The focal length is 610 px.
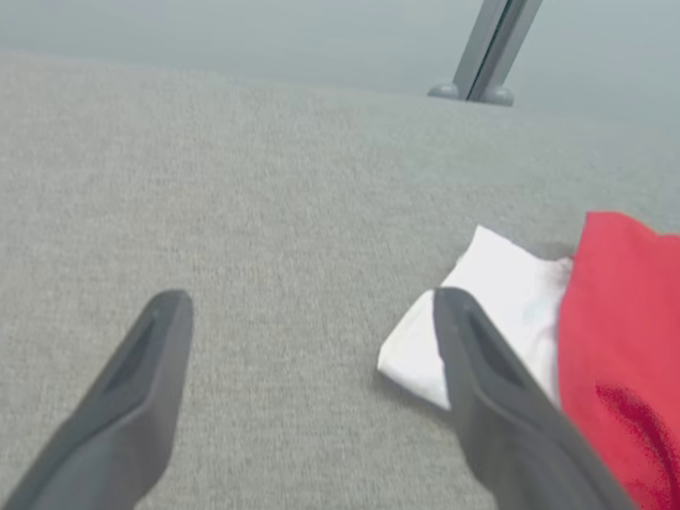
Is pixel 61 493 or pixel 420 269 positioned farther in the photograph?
pixel 420 269

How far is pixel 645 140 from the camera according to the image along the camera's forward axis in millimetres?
452

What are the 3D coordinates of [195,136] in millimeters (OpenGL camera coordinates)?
(-77, 62, -322)

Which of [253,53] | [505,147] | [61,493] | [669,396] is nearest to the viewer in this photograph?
[61,493]

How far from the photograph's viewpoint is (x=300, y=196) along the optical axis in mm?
298

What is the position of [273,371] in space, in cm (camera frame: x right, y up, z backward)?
(-2.4, -4.3, -21.8)

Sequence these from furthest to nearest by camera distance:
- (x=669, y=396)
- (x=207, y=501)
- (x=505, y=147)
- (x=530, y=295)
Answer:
(x=505, y=147), (x=530, y=295), (x=669, y=396), (x=207, y=501)

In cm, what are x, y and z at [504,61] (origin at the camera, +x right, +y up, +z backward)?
(19.9, 23.4, -74.4)

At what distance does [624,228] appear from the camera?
0.282m

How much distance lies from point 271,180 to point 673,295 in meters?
0.187

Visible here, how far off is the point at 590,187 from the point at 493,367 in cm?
30.9

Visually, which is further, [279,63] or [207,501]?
[279,63]

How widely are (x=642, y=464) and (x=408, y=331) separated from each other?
87 millimetres

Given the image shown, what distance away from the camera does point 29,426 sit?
0.185 m

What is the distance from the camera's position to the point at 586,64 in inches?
30.07

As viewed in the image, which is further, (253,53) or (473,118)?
(253,53)

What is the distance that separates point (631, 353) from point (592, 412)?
0.100 feet

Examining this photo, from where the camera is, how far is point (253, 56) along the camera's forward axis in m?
0.675

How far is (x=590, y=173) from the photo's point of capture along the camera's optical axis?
0.383 m

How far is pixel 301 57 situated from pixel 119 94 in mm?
375

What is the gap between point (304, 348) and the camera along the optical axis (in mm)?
229

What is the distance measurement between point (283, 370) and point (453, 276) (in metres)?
0.082

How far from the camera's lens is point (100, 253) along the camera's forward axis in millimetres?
242
